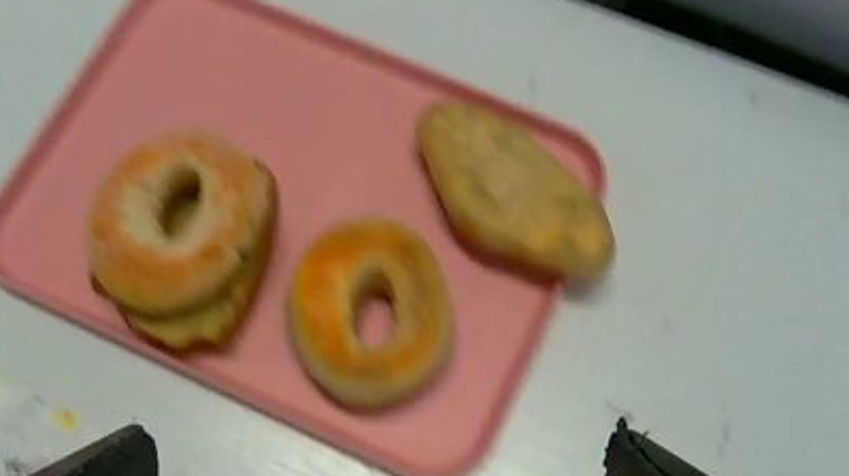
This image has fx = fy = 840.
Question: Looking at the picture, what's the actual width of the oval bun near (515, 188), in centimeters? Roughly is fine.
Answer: I'd put it at 7 centimeters.

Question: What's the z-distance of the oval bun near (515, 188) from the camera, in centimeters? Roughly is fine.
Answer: Somewhere near 43 centimeters.

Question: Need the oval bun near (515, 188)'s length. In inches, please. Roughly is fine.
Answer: I'd put the oval bun near (515, 188) at 5 inches.

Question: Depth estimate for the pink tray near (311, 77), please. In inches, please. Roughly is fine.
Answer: The depth is 20 inches.

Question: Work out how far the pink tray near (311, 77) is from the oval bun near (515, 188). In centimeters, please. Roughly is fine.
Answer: 15 centimeters or so.

